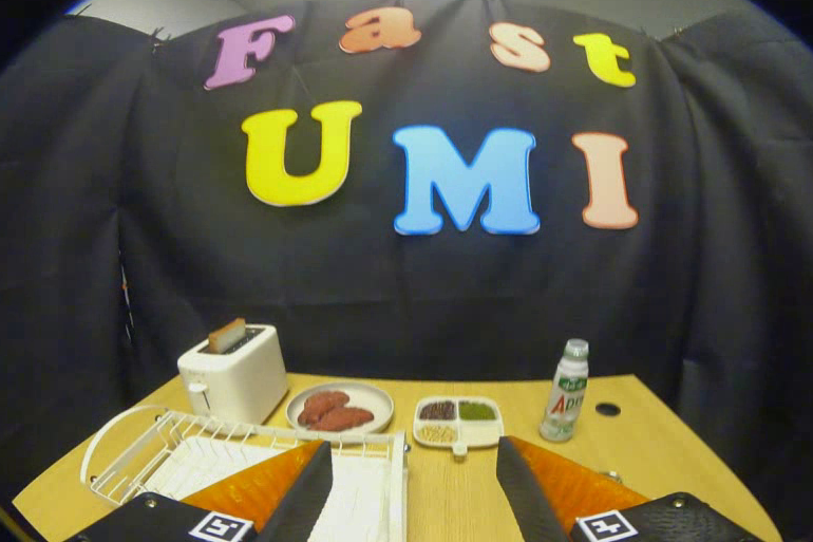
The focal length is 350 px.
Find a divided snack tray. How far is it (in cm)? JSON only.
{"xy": [476, 432], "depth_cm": 54.8}
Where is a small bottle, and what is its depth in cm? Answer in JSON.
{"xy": [569, 377], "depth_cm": 48.0}
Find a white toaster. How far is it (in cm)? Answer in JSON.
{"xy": [237, 385], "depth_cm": 48.9}
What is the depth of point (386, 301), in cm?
85.2
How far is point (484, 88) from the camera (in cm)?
71.4
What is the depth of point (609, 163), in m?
0.760
